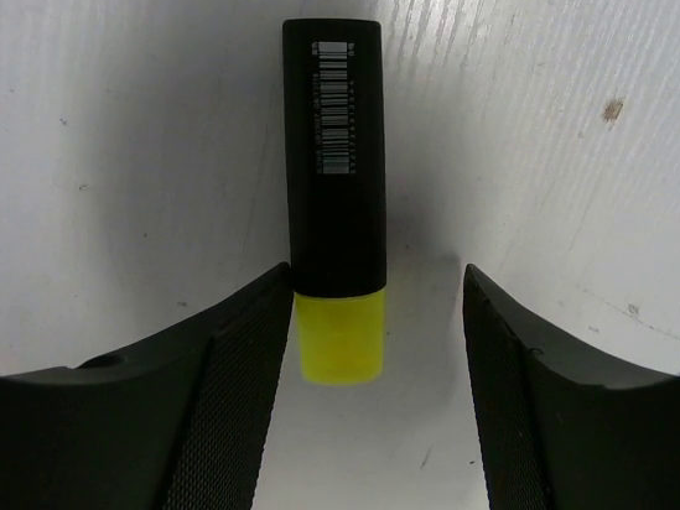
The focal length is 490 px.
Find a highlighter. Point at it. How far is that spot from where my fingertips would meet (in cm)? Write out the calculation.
Where the fingertips would meet: pixel (376, 274), depth ≈ 14.9 cm
Highlighter: pixel (331, 55), depth ≈ 11.6 cm
Forward = object depth − fingertip depth = 11.6 − 14.9 = -3.3 cm
Right of the fingertips ≈ -0.9 cm
Down from the fingertips ≈ -5.6 cm
Total distance = √(forward² + right² + down²) = √((-3.3)² + (-0.9)² + (-5.6)²) = 6.6 cm
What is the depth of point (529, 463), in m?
0.07
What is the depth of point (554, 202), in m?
0.15
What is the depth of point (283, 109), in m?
0.13
